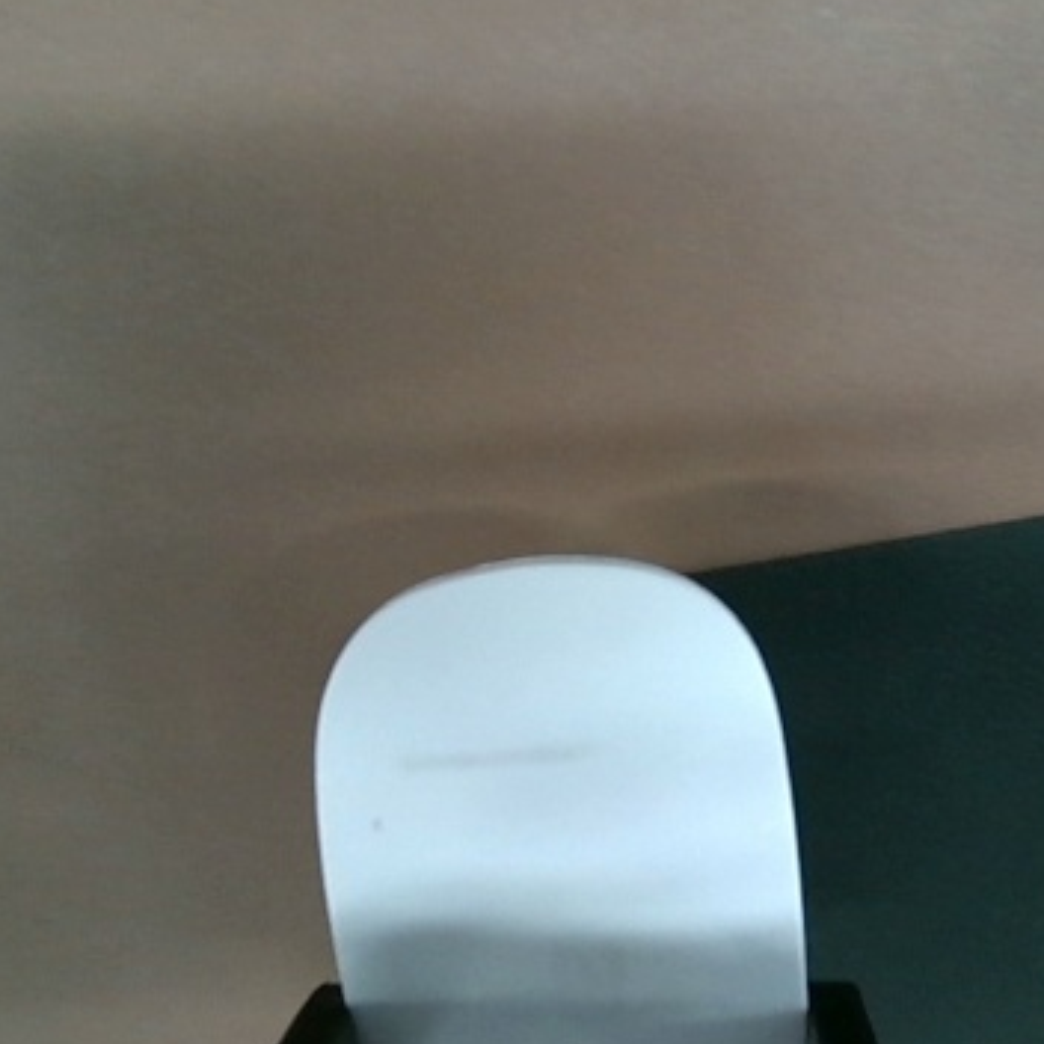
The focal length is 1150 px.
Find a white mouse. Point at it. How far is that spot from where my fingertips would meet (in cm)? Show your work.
Where the fingertips would meet: at (589, 1034), depth ≈ 16.4 cm
White mouse: at (565, 888), depth ≈ 14.6 cm
Ahead = object depth − fingertip depth = 14.6 − 16.4 = -1.8 cm
Right of the fingertips ≈ -0.2 cm
Down from the fingertips ≈ -2.6 cm
Straight-line distance = √(ahead² + right² + down²) = √((-1.8)² + (-0.2)² + (-2.6)²) = 3.2 cm
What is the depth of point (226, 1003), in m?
0.22
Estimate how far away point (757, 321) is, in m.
0.17
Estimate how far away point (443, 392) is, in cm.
17.1
